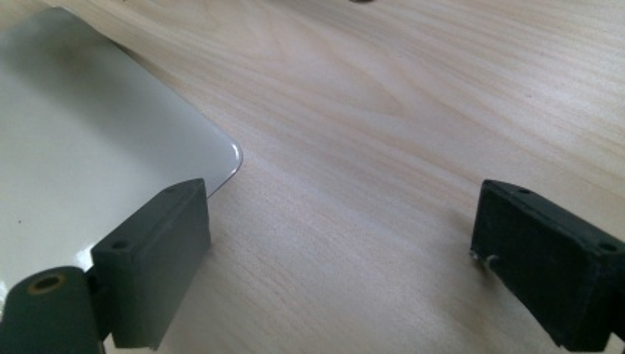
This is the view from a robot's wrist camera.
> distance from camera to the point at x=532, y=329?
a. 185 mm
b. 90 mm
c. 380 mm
b. 90 mm
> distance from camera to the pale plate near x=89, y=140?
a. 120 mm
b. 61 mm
a. 120 mm
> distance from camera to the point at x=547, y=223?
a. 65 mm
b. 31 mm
a. 65 mm
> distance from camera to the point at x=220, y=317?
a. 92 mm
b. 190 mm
a. 92 mm
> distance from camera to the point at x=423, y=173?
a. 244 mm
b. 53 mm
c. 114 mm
c. 114 mm
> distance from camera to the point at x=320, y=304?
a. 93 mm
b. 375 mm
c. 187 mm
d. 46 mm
a. 93 mm
